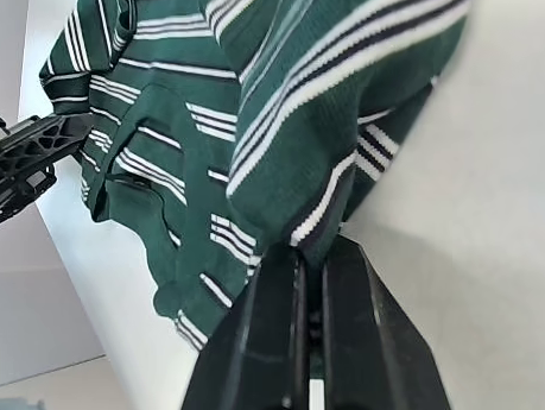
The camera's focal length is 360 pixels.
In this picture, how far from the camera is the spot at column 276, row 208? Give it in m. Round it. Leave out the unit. 0.09
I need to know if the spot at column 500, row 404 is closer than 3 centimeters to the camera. No
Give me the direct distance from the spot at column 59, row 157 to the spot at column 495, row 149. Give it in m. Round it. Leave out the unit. 0.31
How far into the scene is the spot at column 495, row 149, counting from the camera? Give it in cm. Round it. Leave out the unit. 8
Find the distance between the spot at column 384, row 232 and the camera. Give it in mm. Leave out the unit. 88
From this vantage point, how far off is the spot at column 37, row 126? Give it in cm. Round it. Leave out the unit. 30
